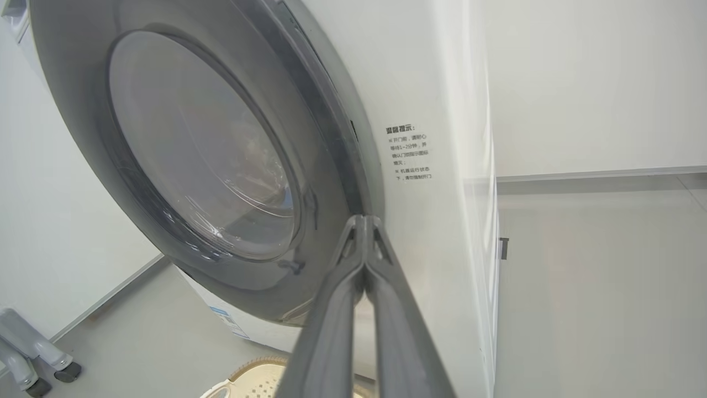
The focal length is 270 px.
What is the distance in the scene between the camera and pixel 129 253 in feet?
3.30

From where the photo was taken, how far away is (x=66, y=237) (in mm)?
833

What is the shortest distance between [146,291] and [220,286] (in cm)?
90.8

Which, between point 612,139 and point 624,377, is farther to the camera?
point 612,139

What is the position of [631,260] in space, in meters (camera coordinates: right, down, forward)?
(0.599, 0.093, 0.556)

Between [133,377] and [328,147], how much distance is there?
2.823 feet

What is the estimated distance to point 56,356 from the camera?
726 mm

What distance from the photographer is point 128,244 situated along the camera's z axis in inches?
39.47

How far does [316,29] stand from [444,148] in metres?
0.13

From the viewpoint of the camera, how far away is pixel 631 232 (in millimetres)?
619

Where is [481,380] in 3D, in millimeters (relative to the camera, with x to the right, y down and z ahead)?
(179, 224, 367)

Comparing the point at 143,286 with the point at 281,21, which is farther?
the point at 143,286

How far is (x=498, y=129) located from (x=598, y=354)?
56.9 cm

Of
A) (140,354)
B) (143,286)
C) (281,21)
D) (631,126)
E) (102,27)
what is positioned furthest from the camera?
(143,286)

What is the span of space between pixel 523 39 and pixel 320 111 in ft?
2.26

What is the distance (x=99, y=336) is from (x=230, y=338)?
57.0 cm

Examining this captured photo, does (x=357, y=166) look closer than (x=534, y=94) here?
Yes

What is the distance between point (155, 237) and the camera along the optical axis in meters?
0.43

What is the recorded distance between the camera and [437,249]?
0.27 metres

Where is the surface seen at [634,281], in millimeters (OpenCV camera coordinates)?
(563, 127, 514)

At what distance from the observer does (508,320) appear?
0.53 metres

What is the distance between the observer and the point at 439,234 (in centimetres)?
25.4

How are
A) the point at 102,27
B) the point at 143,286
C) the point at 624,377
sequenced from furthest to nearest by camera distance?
the point at 143,286 > the point at 624,377 > the point at 102,27
